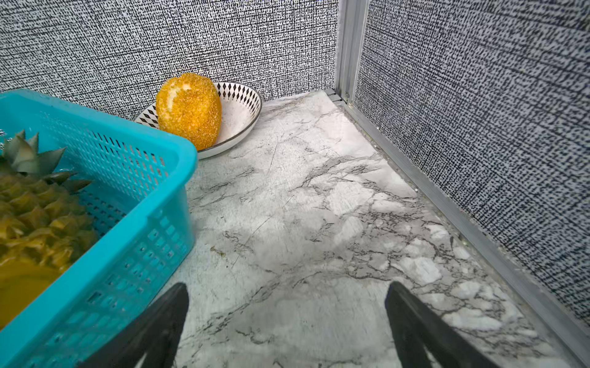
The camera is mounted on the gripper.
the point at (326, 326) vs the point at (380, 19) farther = the point at (380, 19)
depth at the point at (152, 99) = 37.8 centimetres
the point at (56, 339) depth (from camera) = 10.9 centimetres
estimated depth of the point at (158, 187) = 13.1 centimetres
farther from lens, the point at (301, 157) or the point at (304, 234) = the point at (301, 157)
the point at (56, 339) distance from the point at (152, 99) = 36.6 centimetres
